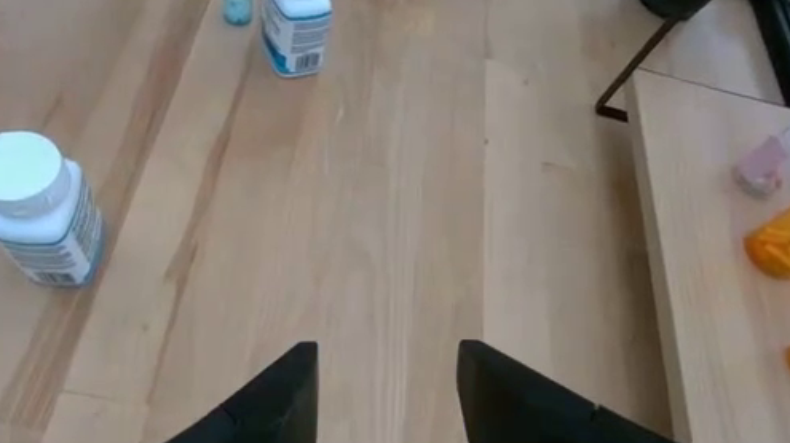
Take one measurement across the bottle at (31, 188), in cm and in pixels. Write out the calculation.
Actual size: about 8.7 cm
Endpoints: (12, 131), (64, 285)
Apparent size = sqrt((64 - 12)^2 + (285 - 131)^2) = 163 px
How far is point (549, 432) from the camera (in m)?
0.068
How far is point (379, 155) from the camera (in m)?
0.376
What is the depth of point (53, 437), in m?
0.261
